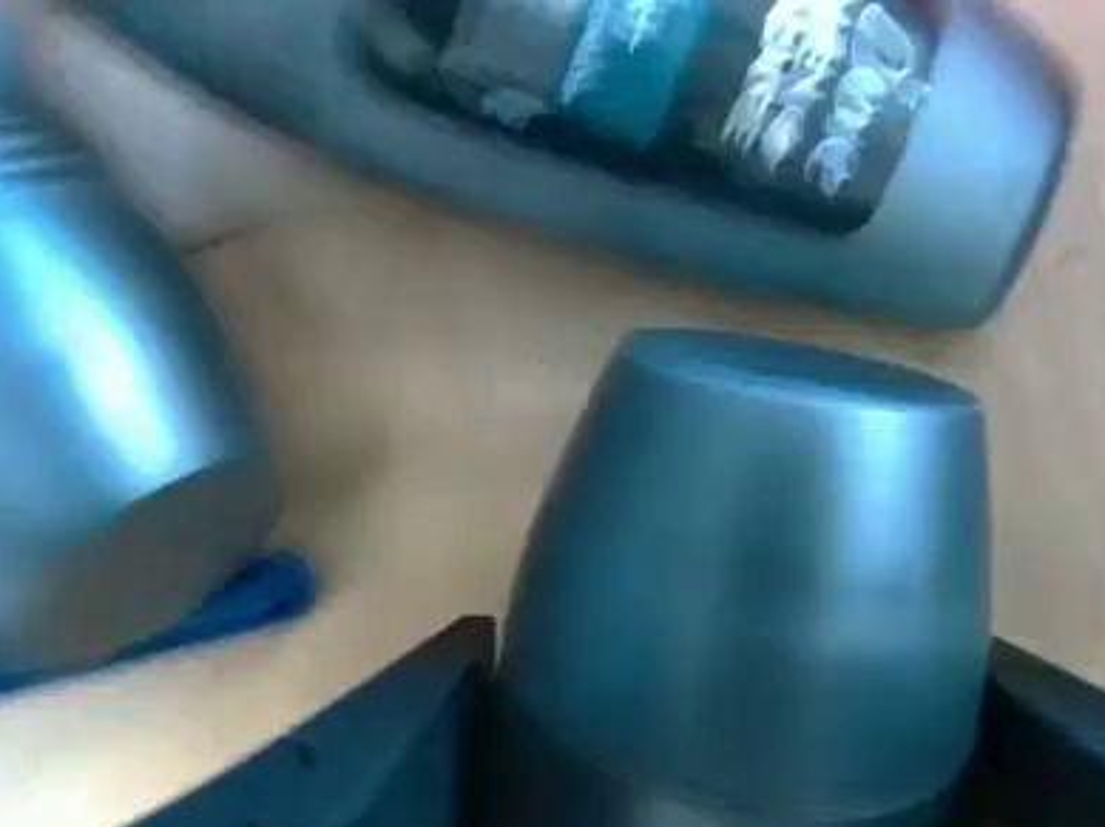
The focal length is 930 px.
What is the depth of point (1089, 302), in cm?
11.0
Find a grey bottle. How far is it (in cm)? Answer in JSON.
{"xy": [737, 709], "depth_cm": 7.4}
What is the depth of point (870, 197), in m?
0.088
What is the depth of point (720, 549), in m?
0.074
